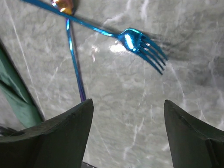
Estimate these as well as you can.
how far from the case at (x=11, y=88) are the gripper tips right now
roughly 32.7 cm
